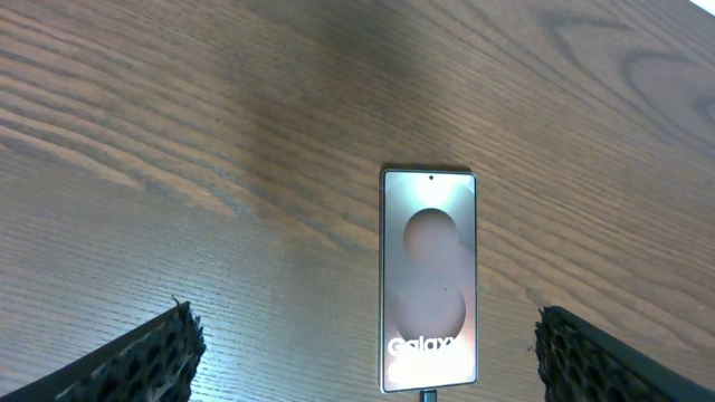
The distance from the camera to point (111,173) comes out to 23 cm.
Of point (694,304) and point (188,140), the one in front from the camera's view is point (188,140).
The depth at point (670,73) is 36 cm.
The distance between the lens and point (415,21) is 29 cm.
The distance from the camera to point (126,187) comes out to 23 cm.
Measured point to point, point (111,173) and point (694,304) are 51 cm apart.
